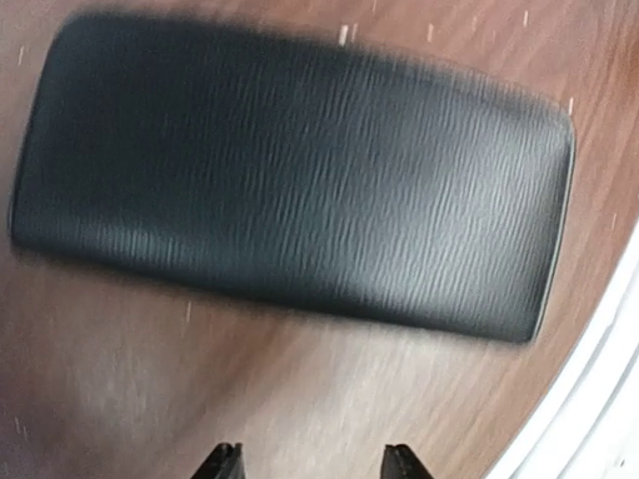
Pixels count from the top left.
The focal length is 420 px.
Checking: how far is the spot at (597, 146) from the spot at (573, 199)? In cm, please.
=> around 3.8 cm
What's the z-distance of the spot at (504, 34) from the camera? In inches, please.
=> around 7.6 in
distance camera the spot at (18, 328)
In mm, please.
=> around 159 mm
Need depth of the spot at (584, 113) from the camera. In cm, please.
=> around 19.5 cm
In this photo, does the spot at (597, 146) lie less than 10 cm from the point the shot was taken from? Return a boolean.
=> false
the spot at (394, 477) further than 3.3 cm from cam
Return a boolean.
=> true
